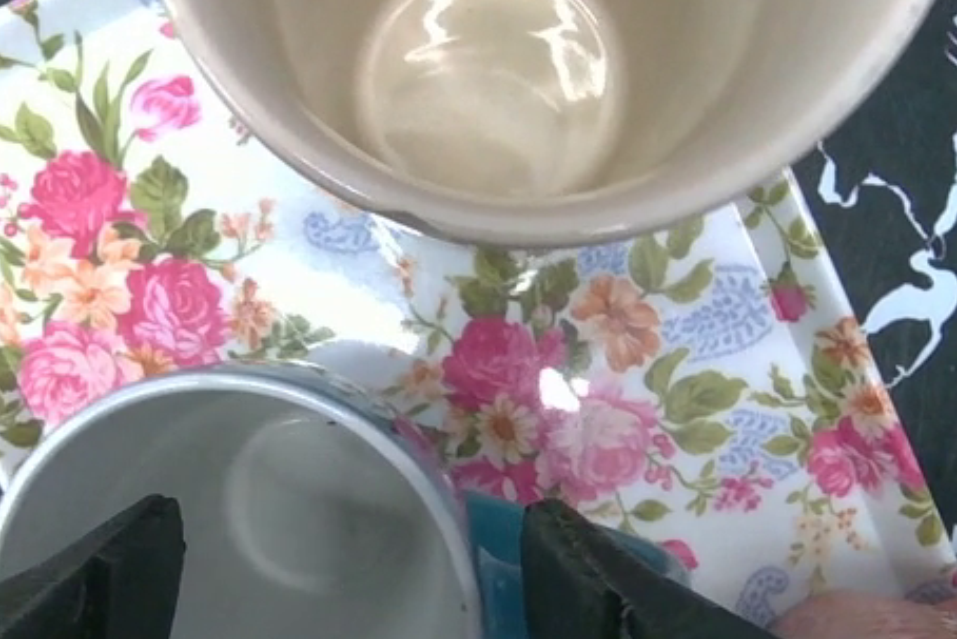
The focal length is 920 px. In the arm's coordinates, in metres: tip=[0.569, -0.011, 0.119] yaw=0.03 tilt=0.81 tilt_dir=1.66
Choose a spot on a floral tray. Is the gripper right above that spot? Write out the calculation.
Floral tray: pixel (637, 378)
Spot straight below the gripper: (379, 458)
Gap right in the image ≈ 0.067 m
Gap up in the image ≈ 0.018 m
Image right, in the arm's axes = (cos(yaw), sin(yaw)) = (cos(0.03), sin(0.03)) = (1.000, 0.030)
Image up, in the arm's axes = (-sin(yaw), cos(yaw)) = (-0.030, 1.000)
Move = gap right · image right + gap up · image up = 0.067 · (1.000, 0.030) + 0.018 · (-0.030, 1.000) = (0.066, 0.020) m
Goal = tip + move = (0.569, -0.011) + (0.066, 0.020) = (0.635, 0.009) m
Distance to move = √(0.066² + 0.020²) = 0.069 m
Lined up (within 0.02 m)? 0.069 ≥ 0.02, so no
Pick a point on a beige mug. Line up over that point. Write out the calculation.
Beige mug: pixel (538, 66)
Spot straight below the gripper: (379, 458)
Gap right in the image ≈ 0.040 m
Gap up in the image ≈ 0.096 m
Image right, in the arm's axes = (cos(yaw), sin(yaw)) = (cos(0.03), sin(0.03)) = (1.000, 0.030)
Image up, in the arm's axes = (-sin(yaw), cos(yaw)) = (-0.030, 1.000)
Move = gap right · image right + gap up · image up = 0.040 · (1.000, 0.030) + 0.096 · (-0.030, 1.000) = (0.037, 0.097) m
Goal = tip + move = (0.569, -0.011) + (0.037, 0.097) = (0.606, 0.086) m
Distance to move = √(0.037² + 0.097²) = 0.104 m
Lined up to begin with (within 0.02 m)? 0.104 ≥ 0.02, so no
